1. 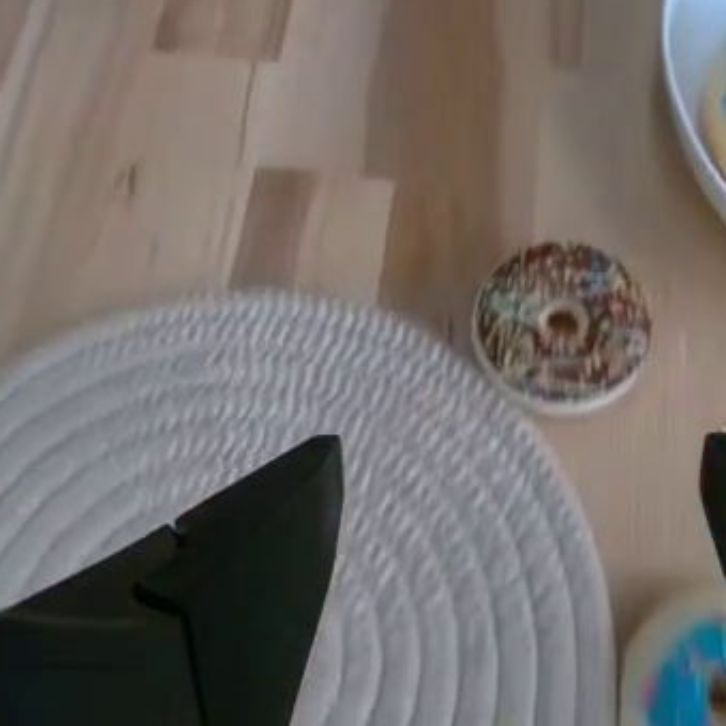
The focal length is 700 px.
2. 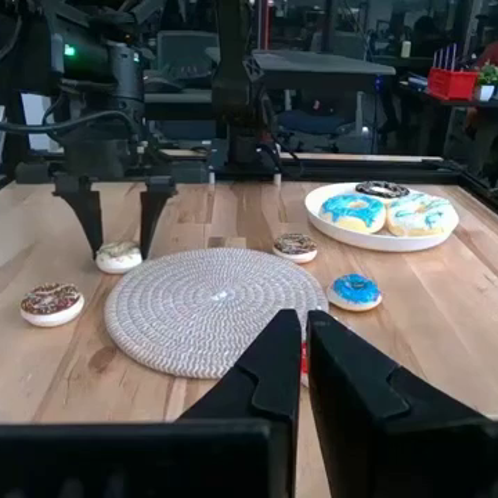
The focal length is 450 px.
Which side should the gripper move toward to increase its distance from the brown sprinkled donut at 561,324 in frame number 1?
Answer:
Left
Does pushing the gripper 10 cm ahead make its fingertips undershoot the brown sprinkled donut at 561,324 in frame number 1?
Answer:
No
